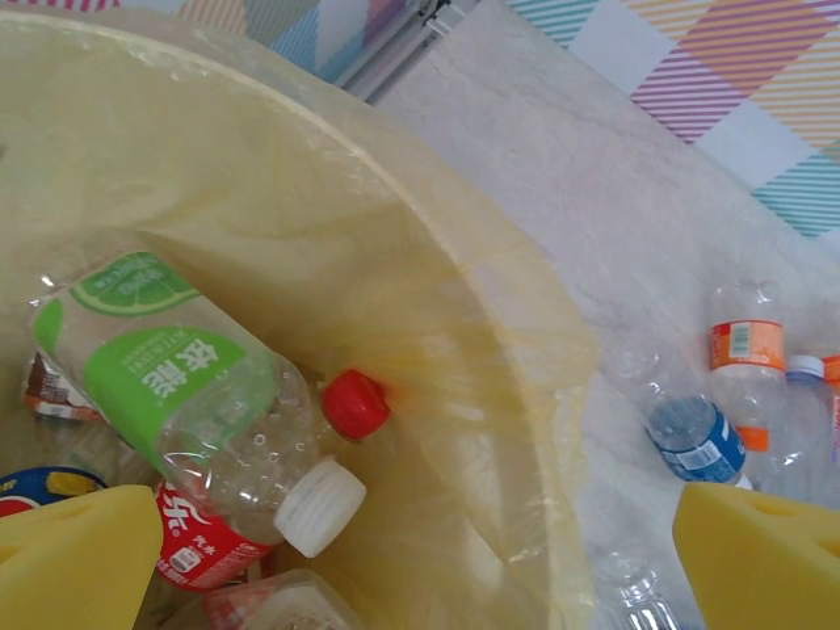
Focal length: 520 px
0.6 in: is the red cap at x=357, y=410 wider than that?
yes
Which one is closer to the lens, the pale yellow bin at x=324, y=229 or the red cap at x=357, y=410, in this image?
the pale yellow bin
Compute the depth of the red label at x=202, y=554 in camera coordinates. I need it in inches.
8.0 in
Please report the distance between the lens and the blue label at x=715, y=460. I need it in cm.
40.8 cm
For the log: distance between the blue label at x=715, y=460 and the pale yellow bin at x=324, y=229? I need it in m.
0.382 m
